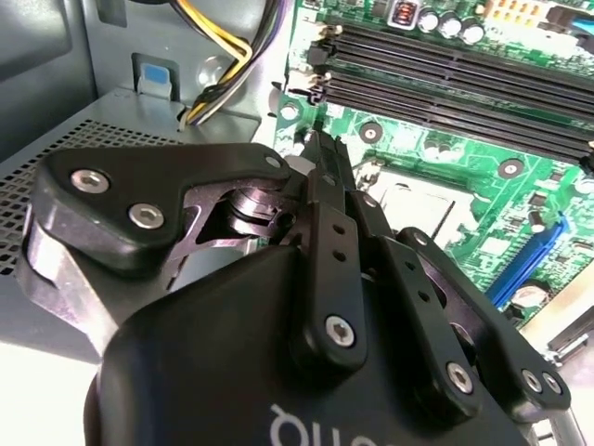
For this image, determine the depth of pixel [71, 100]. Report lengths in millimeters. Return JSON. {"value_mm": 197}
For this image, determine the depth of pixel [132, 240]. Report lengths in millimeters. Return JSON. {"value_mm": 69}
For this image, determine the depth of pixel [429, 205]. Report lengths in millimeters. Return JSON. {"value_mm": 207}
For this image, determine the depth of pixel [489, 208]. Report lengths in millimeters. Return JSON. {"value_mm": 207}
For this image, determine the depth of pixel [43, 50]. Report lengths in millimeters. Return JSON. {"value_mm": 168}
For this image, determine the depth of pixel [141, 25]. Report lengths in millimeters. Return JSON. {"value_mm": 185}
